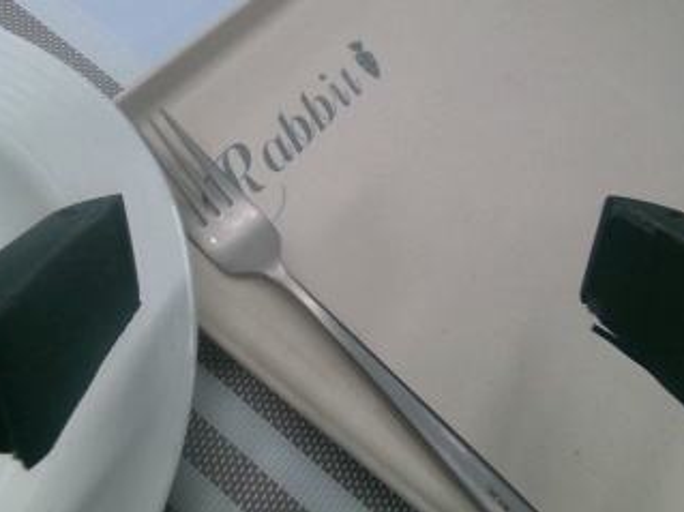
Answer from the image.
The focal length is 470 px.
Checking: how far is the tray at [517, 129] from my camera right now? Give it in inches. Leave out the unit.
7.6
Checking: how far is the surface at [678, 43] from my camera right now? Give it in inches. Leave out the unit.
9.0
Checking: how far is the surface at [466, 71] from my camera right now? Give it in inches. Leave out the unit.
7.9
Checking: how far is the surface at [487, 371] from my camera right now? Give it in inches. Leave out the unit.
6.1
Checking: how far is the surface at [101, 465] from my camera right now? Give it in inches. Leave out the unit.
4.1
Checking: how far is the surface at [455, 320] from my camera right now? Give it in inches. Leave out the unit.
6.3
